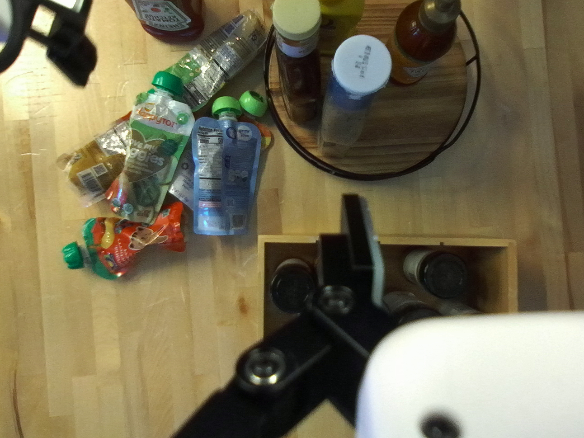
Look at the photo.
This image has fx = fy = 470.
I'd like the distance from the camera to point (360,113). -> around 37.5 cm
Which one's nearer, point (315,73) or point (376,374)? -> point (376,374)
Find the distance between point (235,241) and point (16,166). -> around 26.8 cm
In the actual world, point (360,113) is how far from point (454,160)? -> around 23.2 cm
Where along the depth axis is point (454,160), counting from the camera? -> around 56.0 cm
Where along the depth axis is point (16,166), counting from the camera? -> around 55.9 cm
